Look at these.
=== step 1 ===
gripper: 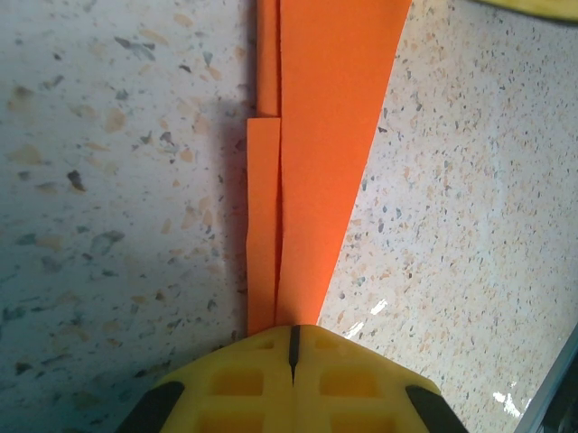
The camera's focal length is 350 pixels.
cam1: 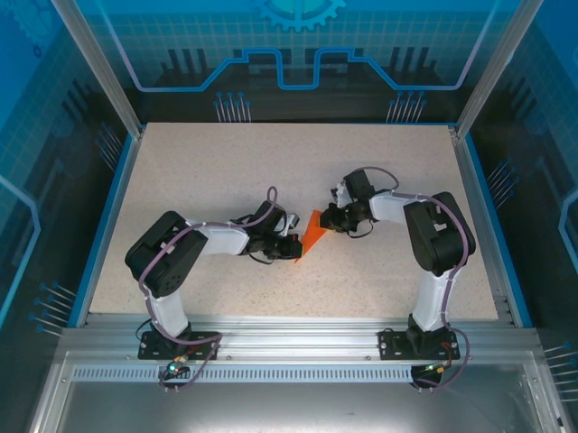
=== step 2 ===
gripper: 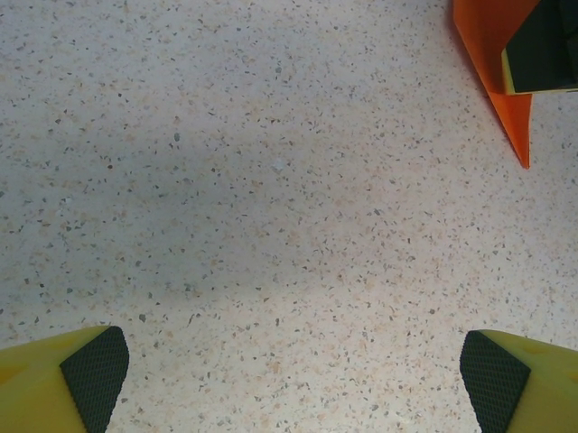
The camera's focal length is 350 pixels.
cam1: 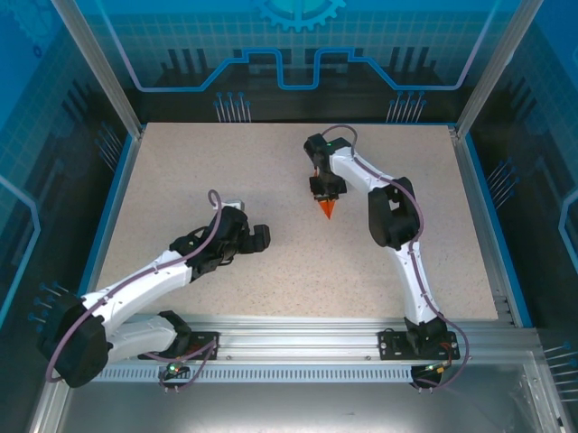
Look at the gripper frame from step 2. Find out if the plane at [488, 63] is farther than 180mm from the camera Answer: yes
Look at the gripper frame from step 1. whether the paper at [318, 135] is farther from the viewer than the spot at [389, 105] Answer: no
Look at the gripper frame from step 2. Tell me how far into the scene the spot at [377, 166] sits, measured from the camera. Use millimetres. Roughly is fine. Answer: 244mm
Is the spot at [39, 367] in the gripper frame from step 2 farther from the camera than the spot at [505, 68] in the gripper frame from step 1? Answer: no
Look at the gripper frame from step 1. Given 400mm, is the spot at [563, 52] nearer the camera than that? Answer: yes
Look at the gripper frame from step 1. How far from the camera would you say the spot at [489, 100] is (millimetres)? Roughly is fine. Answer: 149mm
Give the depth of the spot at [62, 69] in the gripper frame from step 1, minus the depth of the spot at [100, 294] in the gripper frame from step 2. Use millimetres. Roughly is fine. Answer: -126mm
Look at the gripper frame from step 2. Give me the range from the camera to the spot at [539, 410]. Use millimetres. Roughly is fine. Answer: 65mm
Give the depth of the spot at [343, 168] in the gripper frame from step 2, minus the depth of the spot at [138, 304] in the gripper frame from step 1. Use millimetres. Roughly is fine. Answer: 167mm
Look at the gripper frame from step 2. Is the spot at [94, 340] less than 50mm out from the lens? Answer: no
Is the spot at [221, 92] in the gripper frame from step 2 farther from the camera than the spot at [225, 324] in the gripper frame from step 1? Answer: yes
